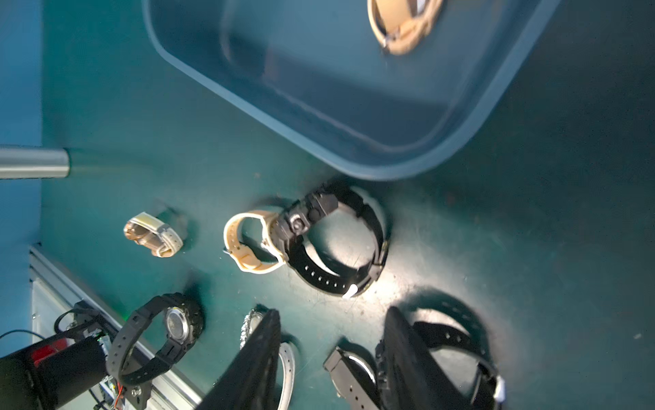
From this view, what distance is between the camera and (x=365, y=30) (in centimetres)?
16.5

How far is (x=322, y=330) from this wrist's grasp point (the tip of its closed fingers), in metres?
0.122

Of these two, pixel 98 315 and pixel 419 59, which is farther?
pixel 98 315

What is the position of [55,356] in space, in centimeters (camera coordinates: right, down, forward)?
(-35.9, 19.7, 30.5)

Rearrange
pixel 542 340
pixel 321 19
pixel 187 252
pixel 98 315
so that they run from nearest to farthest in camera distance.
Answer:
pixel 542 340, pixel 321 19, pixel 187 252, pixel 98 315

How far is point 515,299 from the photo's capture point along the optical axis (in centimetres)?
14.4

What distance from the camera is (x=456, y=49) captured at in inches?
5.66

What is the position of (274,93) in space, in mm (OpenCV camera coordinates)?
(-44, -84, 199)

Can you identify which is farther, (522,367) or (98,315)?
(98,315)

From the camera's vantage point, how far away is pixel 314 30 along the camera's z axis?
0.180m

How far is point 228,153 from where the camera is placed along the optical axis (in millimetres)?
230

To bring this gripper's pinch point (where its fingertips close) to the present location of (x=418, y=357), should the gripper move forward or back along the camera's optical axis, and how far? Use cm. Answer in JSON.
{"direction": "back", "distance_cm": 2.3}

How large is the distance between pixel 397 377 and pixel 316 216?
8.7 centimetres

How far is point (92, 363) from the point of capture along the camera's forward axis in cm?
31.9

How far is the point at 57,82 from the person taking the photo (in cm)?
36.5

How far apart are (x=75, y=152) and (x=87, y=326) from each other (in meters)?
0.253

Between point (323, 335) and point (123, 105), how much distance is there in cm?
35.6

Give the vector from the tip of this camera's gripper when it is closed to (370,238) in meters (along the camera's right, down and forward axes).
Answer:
(0.029, -0.022, 0.084)

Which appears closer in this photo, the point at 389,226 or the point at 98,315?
the point at 389,226

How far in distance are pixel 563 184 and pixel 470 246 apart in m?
0.058

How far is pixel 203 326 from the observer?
266 mm

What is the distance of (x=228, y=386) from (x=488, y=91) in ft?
0.417

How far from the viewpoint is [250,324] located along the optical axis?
227 millimetres

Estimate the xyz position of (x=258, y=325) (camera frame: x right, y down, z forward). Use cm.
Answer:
(-2.5, 4.5, 8.7)

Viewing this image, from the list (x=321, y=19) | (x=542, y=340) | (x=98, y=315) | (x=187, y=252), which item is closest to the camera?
(x=542, y=340)

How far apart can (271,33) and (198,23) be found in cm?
6.1

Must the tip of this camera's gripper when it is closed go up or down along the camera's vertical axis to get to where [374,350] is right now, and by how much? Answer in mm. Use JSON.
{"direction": "down", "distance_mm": 62}
